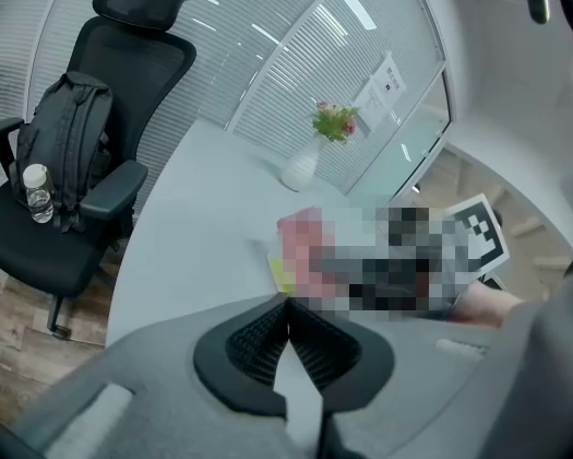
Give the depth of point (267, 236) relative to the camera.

Somewhere near 274 millimetres.

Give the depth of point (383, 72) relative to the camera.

Somewhere near 688 millimetres.

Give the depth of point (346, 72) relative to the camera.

Somewhere near 658 millimetres.

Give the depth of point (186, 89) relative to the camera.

Somewhere near 500 millimetres.

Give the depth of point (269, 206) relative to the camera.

Somewhere near 360 millimetres.

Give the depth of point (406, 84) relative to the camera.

Somewhere near 789 millimetres.

